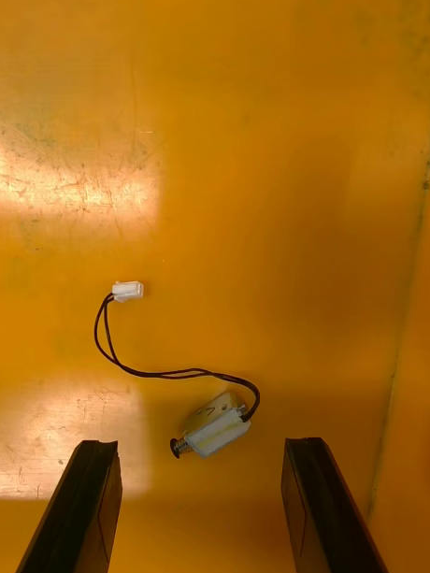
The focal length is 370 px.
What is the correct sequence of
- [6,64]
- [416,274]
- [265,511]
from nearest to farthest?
[6,64] → [416,274] → [265,511]

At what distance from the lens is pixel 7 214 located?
4.36 inches

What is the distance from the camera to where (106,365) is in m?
0.124

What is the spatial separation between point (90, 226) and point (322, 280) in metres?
0.076

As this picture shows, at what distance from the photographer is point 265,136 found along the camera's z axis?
109mm

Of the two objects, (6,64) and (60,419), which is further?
(60,419)

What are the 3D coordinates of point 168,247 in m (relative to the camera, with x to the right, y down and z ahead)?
(-0.015, -0.012, 0.116)

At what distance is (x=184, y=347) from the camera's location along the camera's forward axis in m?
0.124

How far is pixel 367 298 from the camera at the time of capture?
0.403ft

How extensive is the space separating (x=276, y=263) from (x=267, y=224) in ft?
0.041

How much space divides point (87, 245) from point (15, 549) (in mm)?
124

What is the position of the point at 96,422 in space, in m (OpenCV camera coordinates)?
(-0.042, 0.048, 0.129)

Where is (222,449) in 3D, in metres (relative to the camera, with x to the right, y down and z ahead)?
(0.002, 0.059, 0.135)

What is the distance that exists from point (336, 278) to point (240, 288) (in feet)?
0.103

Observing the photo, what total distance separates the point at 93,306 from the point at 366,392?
0.325 feet

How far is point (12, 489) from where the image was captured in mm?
135

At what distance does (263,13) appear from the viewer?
0.101 meters

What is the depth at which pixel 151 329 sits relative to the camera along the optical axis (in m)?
0.122

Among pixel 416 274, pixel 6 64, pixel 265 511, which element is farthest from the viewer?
pixel 265 511

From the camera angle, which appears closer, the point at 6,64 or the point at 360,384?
the point at 6,64

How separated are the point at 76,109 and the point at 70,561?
110 mm

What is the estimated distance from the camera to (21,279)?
0.380 ft

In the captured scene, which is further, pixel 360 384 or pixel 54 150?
pixel 360 384
